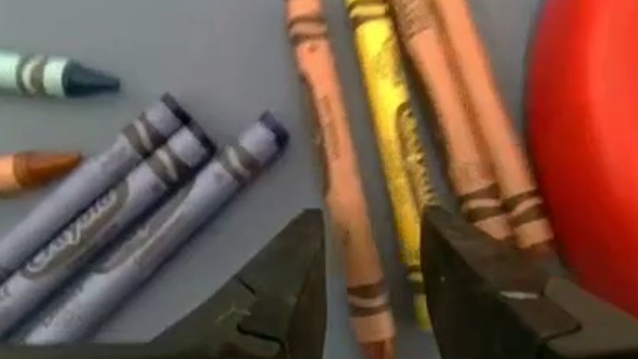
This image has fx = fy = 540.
Q1. Scanning the picture left to right like English text, which would you reach first, the yellow crayon at (410,191) or the brown crayon at (308,25)?
A1. the brown crayon

Q2. If the picture were mirrored vertically, on which side of the brown crayon at (308,25) would the yellow crayon at (410,191) show up, left or right?
A2. right

